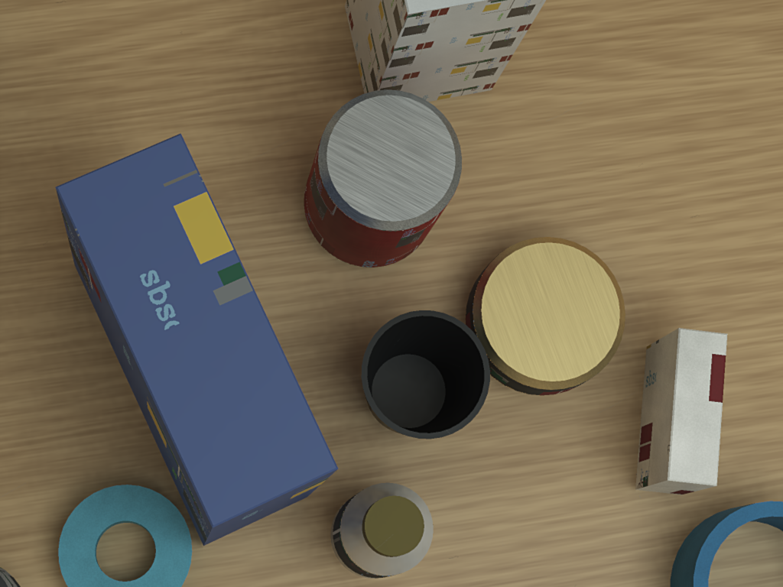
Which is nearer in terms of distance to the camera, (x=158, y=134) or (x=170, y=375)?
(x=170, y=375)

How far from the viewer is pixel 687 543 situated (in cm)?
105.8

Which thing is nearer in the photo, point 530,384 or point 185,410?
point 185,410

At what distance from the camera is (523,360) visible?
1042mm

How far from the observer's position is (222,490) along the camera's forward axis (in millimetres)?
853

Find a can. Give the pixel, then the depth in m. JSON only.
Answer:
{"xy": [381, 177], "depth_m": 0.973}

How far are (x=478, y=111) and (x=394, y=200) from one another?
149 mm

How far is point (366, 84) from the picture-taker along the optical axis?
1.078 metres

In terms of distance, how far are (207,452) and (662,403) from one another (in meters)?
0.290

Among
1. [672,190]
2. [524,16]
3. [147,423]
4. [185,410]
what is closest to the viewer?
[185,410]

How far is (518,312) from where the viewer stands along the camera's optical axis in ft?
3.434

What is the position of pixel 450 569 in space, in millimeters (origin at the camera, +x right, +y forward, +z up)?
(33, 1053, -151)

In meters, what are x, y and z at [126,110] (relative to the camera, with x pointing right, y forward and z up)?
(-0.149, 1.076, 0.103)

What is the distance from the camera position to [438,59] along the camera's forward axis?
101.0cm

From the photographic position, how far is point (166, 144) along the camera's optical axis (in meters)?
0.877

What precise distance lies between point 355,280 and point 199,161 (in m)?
0.110

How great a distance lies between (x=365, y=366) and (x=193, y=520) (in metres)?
0.128

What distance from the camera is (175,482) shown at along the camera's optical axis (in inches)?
40.52
